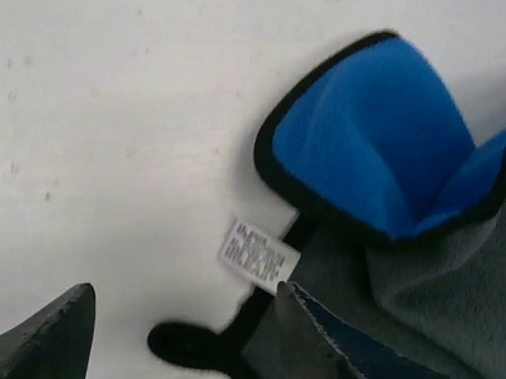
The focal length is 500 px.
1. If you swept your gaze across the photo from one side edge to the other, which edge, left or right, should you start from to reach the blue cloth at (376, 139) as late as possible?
left
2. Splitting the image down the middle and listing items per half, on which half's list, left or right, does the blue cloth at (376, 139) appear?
right
